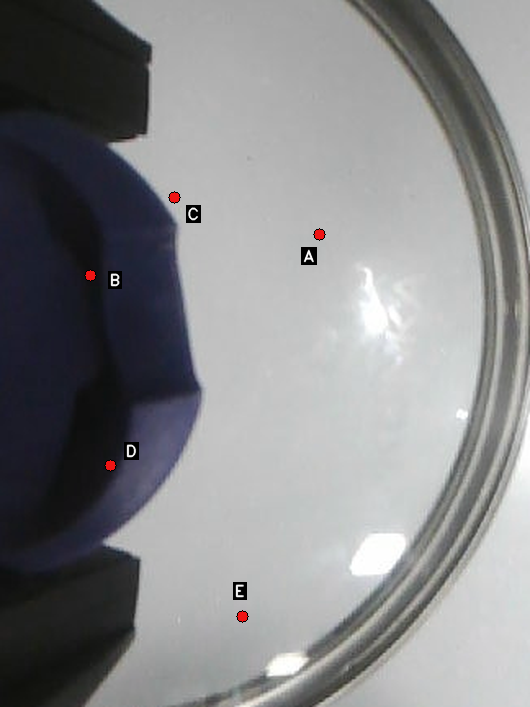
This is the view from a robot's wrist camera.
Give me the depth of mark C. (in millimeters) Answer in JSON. {"value_mm": 300}
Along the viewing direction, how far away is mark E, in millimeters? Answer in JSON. {"value_mm": 303}
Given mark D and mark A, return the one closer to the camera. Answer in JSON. {"value": "mark D"}
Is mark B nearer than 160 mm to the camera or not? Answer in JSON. {"value": true}
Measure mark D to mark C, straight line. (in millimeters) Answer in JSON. {"value_mm": 223}
